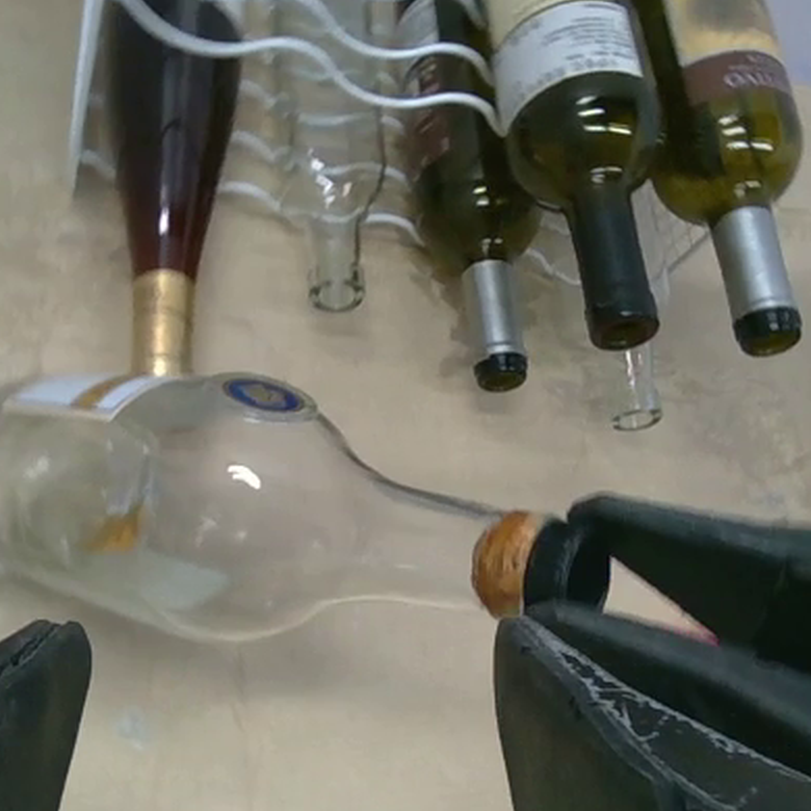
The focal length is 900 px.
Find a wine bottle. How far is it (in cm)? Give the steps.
Position in the image: (568, 55)
Edge pixels: (511, 170), (652, 153)
Apparent size = sqrt((652 - 511)^2 + (170 - 153)^2) = 142 px
Real size: about 6.4 cm
Depth = focal length * real size / apparent size = 900 * 6.4 / 142 = 40.6 cm
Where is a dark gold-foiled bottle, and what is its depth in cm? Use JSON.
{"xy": [733, 132], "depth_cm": 43.1}
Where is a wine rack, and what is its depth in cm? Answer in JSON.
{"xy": [256, 148], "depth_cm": 52.7}
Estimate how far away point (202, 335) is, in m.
0.472
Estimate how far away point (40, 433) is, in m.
0.301
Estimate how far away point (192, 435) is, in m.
0.272
